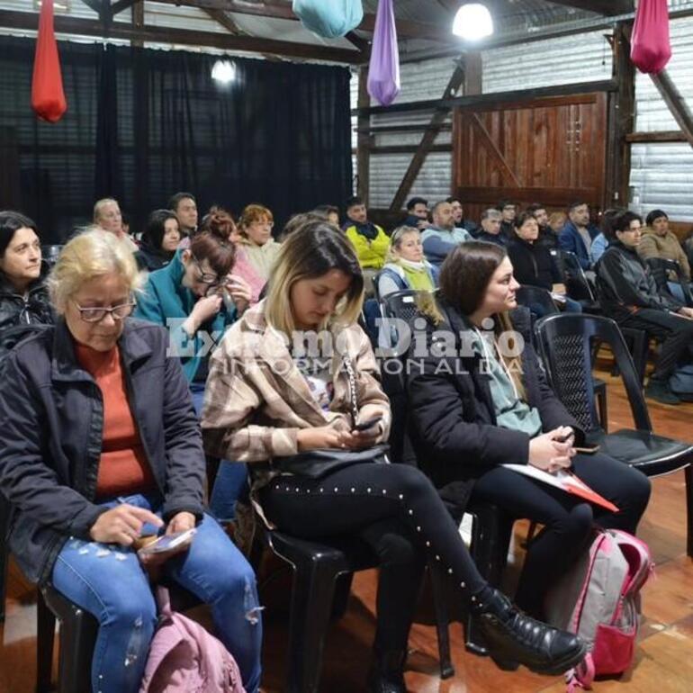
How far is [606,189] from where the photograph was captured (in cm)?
788

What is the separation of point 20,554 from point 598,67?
760 centimetres

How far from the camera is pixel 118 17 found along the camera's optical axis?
32.0 feet

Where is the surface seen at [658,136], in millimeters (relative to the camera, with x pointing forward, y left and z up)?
(7531, -2784, 1876)

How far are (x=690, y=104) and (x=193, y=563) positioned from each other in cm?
701

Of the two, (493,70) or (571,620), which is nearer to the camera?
(571,620)

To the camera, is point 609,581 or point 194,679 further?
point 609,581

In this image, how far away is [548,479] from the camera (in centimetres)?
217

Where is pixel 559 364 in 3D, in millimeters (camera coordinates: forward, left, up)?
(2861, -722, -60)

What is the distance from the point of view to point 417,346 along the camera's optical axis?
7.68 feet

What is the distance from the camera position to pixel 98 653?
5.13ft

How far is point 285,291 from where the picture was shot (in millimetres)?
2053

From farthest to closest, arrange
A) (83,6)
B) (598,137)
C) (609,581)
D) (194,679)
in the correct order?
(83,6), (598,137), (609,581), (194,679)

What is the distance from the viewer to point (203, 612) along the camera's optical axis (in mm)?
2400

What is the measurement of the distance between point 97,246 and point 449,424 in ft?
3.28

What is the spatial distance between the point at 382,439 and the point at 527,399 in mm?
618

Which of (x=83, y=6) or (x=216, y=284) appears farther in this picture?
(x=83, y=6)

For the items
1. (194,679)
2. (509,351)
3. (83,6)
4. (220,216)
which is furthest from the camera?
(83,6)

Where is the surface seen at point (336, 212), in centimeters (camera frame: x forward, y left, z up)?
(722, 9, 114)

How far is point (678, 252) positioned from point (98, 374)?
5683 millimetres

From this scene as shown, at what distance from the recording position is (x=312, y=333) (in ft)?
6.93

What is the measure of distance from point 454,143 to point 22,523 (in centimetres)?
829

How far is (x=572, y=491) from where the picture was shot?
2.13 meters
